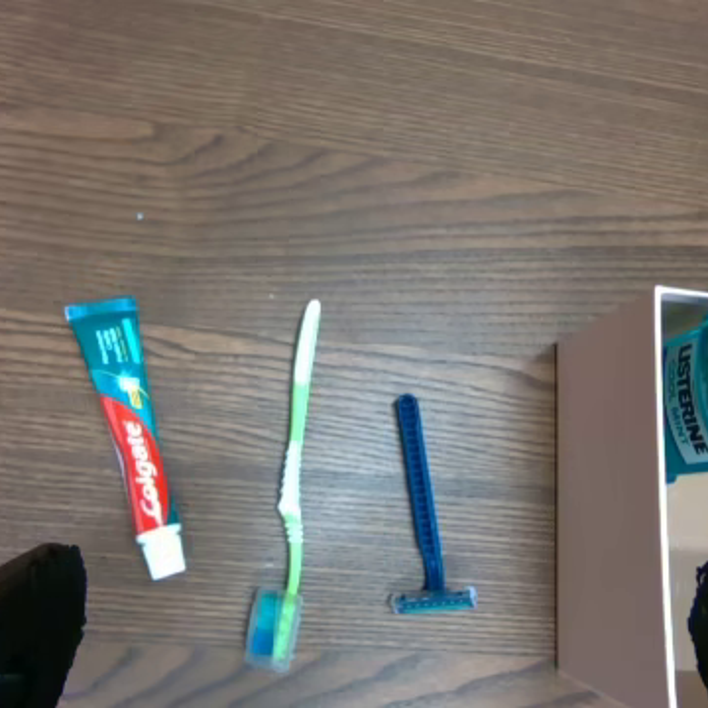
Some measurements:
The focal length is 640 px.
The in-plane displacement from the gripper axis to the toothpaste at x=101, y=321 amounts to 14.6 cm left and 5.6 cm down.
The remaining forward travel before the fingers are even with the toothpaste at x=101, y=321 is 23.0 cm.
